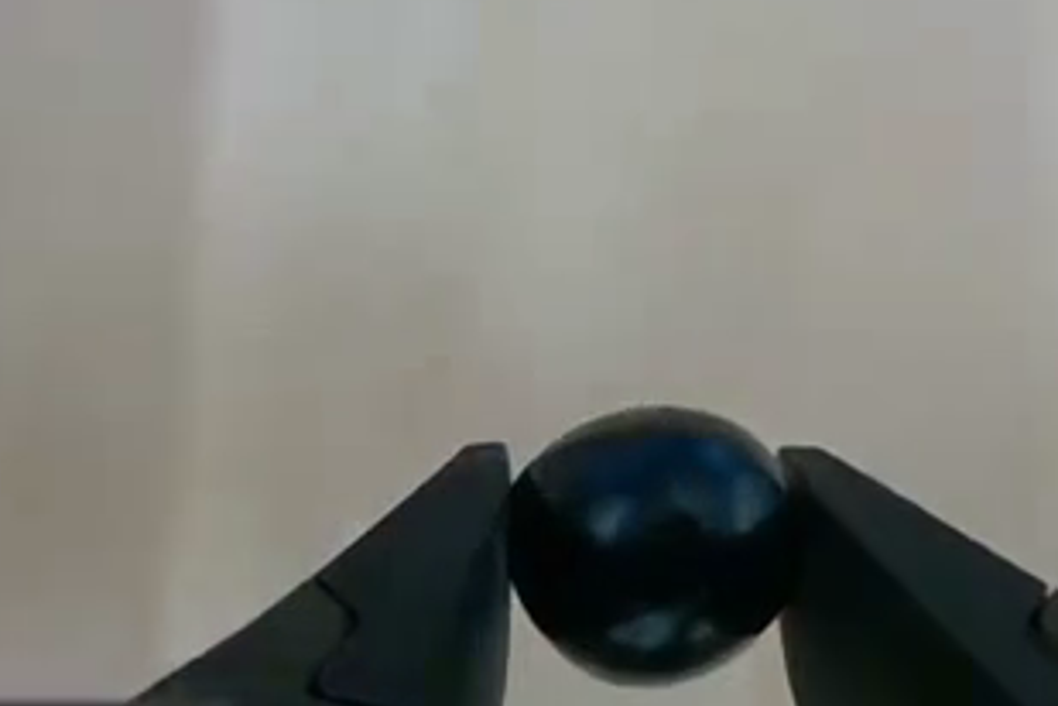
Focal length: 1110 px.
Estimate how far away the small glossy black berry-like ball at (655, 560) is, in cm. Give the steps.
Real span ~ 2.2 cm
Endpoints: (655, 409), (655, 683)
Span in the image = 683 - 409 = 274 px
Distance from the camera = focal length * real span / span in the image = 1110 * 2.2 / 274 = 8.9 cm
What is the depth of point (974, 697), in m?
0.063
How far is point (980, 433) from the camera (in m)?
0.175
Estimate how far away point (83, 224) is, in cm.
14.6
